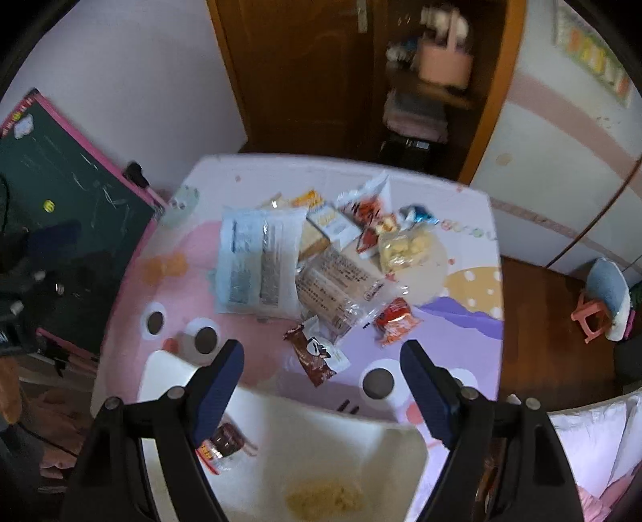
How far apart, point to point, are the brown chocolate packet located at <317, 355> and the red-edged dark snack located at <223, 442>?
They're about 165 mm apart.
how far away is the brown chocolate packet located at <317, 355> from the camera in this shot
289 mm or so.
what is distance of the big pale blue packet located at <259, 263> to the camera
Maybe 300 mm.
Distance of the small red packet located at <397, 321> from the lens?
That's 275 mm.
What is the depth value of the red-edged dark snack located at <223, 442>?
Depth: 230 mm.
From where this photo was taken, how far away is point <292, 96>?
The camera is 1145 mm from point <292, 96>.
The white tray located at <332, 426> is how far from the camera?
Looks like 253 mm.
